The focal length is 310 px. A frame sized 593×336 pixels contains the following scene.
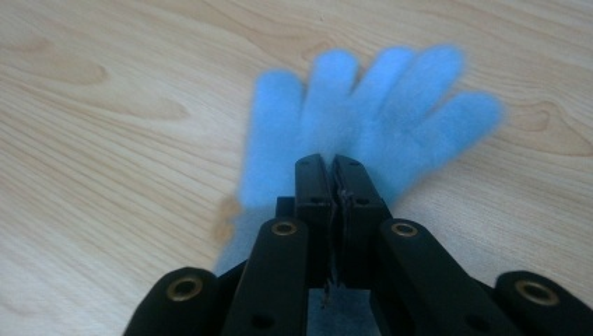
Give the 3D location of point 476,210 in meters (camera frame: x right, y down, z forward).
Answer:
(0.070, 0.017, 0.117)

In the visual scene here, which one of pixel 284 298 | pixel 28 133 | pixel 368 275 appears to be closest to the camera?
pixel 284 298

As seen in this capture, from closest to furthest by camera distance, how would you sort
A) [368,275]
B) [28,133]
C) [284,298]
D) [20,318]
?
1. [284,298]
2. [368,275]
3. [20,318]
4. [28,133]

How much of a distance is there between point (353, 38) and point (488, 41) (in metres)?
0.066

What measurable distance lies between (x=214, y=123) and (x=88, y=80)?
0.071 meters

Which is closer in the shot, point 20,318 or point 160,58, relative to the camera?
point 20,318

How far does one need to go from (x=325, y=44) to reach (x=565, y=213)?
12.4 cm

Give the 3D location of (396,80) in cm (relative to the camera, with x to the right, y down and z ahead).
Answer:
(4.2, -3.6, 12.6)

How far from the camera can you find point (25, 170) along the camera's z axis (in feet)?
0.432

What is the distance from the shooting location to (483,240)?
0.370 feet

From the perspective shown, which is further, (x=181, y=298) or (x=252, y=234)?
(x=252, y=234)

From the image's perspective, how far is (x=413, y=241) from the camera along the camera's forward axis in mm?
68

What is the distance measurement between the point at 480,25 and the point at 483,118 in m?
0.055

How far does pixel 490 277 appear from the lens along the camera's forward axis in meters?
0.108

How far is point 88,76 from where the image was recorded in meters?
0.150

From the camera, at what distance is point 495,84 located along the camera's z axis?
13.8 cm

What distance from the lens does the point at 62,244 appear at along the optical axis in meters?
0.119

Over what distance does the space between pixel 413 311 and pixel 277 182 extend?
0.059 metres

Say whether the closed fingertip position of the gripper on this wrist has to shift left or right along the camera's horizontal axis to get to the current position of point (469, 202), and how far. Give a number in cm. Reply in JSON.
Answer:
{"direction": "right", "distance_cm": 5.9}

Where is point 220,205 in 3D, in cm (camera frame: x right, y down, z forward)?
(-3.0, 1.5, 12.2)

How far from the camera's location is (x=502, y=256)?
11.0 cm

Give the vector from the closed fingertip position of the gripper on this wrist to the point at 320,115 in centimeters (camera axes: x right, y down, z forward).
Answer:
(0.1, -2.7, 0.6)

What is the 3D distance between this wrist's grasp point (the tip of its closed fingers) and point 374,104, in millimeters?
39

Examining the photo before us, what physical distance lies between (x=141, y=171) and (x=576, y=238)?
17.2cm

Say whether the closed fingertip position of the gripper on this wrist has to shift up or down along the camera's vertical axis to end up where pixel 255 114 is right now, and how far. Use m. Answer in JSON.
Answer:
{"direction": "up", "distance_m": 0.030}

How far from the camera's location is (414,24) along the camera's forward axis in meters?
0.154
